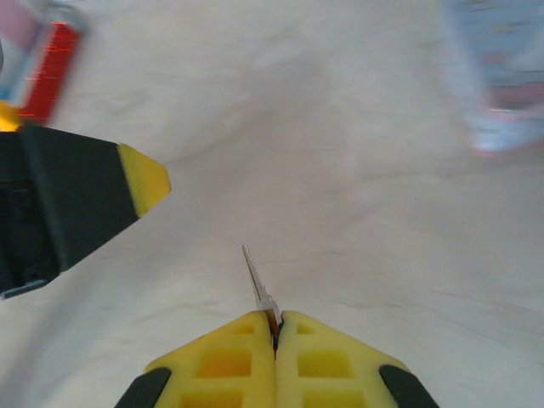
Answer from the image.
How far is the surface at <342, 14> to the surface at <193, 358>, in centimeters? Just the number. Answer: 45.2
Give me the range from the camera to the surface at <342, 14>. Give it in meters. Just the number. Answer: 0.414
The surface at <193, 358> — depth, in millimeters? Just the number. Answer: 68
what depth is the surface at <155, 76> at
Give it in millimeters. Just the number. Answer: 492
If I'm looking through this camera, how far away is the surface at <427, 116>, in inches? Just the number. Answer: 13.0
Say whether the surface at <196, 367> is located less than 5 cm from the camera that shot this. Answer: No.
